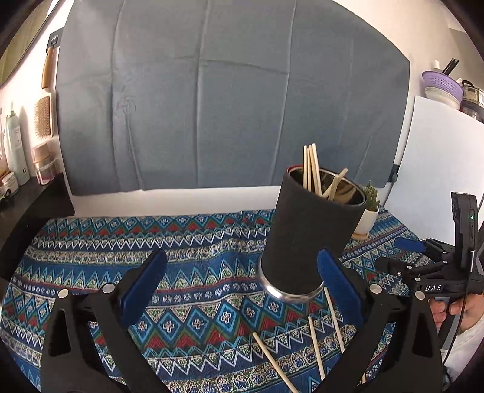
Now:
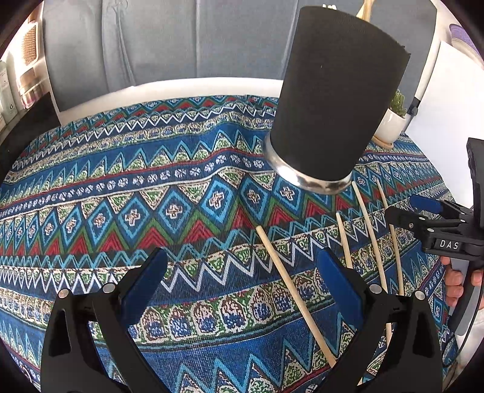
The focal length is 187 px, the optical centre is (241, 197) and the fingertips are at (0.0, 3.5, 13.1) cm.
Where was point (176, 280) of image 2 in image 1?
[204, 365]
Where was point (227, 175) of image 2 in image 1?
[232, 301]
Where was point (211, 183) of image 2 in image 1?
[221, 305]
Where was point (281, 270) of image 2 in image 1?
[269, 356]
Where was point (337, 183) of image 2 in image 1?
[310, 293]
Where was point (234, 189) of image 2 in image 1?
[237, 310]
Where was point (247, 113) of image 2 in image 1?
[243, 236]
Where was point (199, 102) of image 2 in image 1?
[203, 223]
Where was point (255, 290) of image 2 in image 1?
[253, 369]
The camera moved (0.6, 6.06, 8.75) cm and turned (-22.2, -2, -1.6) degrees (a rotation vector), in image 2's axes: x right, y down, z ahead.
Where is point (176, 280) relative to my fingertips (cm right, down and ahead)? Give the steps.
Same point in image 1: (204, 365)
Lens distortion: too large to triangulate
Estimated depth ≈ 11.2 cm
Right of the camera ≈ -4.4 cm
Down from the camera ≈ 5.6 cm
From the fingertips = (right, down, depth) - fingertips = (-4.4, 5.6, 11.2) - (0.0, 3.5, 13.1) = (-4.4, 2.1, -1.9) cm
Is that point where the fingertips would close? maybe
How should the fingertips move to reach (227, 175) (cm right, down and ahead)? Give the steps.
Same point in image 1: (232, 301)
Lens distortion: too large to triangulate
Estimated depth ≈ 16.2 cm
Right of the camera = (x - centre x) · depth / focal length = (227 - 241) · 16.2 / 187 = -1.2 cm
Down from the camera = (y - centre y) · depth / focal length = (175 - 197) · 16.2 / 187 = -1.9 cm
From the fingertips = (right, down, depth) - fingertips = (-1.2, -1.9, 16.2) - (0.0, 3.5, 13.1) = (-1.2, -5.4, 3.1) cm
Is that point where the fingertips would close? no
